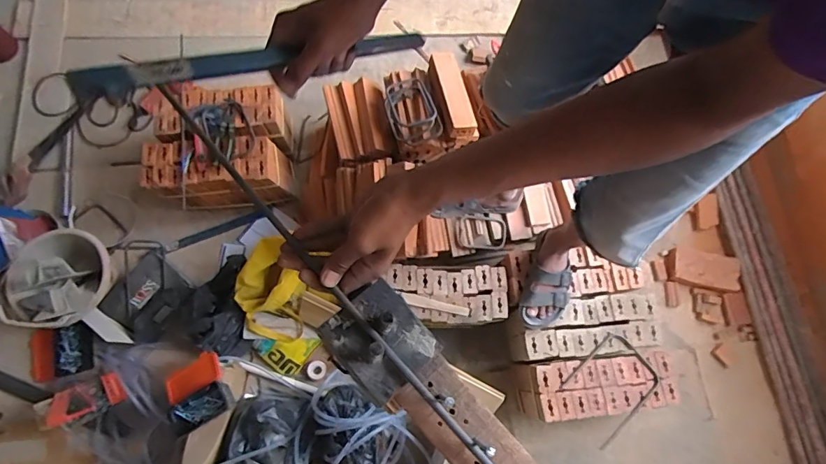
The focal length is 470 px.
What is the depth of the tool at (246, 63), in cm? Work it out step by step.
Opposite edges: (68, 83), (423, 44)
Physical size parallel to the image plane ≈ 36.6 cm
Size in pixels = √((423 - 68)² + (83 - 44)²) = 357 px
Depth = focal length · physical size / size in pixels = 470 · 36.6 / 357 = 48.2 cm
